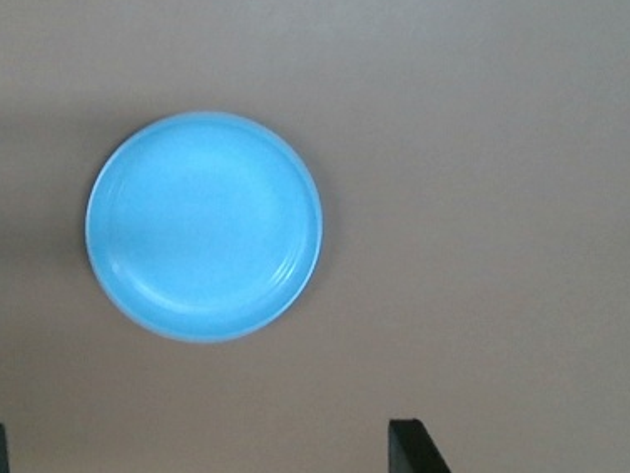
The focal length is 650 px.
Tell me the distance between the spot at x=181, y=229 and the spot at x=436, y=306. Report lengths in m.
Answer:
0.244
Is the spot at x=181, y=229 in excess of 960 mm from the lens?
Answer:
nope
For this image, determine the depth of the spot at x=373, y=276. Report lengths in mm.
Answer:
595
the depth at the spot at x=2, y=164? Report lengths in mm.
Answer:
520
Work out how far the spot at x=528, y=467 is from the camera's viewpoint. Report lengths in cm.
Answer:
67.7
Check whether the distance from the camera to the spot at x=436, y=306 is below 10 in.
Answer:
nope
